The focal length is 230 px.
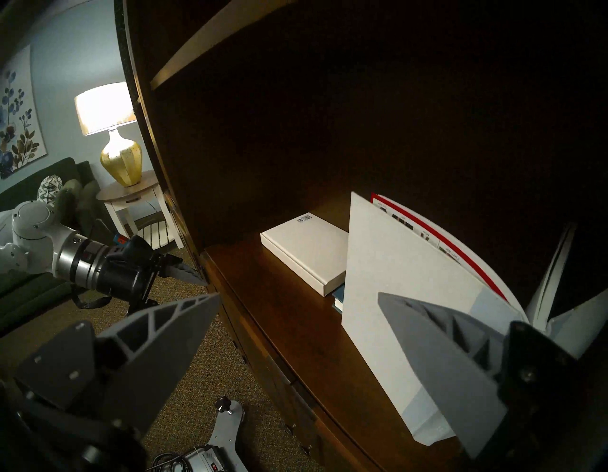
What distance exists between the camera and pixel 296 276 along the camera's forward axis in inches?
19.26

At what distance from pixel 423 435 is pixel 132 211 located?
291.0 cm

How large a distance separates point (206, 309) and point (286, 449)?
1.048 meters

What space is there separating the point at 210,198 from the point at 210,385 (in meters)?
0.938

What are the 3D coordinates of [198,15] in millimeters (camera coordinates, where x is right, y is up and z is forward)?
(-206, 447, 382)

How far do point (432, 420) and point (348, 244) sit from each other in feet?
0.696

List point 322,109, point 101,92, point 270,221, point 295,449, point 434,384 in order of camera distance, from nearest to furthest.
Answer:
point 434,384, point 322,109, point 270,221, point 295,449, point 101,92

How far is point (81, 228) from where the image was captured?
4.617ft

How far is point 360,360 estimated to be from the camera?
328 millimetres

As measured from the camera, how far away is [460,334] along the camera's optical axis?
69 millimetres

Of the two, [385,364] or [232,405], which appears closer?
[385,364]

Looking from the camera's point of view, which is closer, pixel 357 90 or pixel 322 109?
pixel 357 90

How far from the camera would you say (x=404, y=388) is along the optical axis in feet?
0.786

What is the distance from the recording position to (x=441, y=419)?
0.185 meters

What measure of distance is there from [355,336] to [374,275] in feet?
0.461

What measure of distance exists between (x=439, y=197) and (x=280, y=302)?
1.068 ft

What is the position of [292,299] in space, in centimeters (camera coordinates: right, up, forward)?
(-1.5, -12.5, 43.6)

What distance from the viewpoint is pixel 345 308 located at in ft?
1.140

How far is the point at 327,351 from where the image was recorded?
345 mm

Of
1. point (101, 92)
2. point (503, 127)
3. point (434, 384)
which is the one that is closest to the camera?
point (434, 384)

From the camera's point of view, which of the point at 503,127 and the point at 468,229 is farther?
the point at 468,229

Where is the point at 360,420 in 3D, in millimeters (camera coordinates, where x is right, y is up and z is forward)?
(77, -235, 260)

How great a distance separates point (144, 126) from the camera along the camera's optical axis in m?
0.840
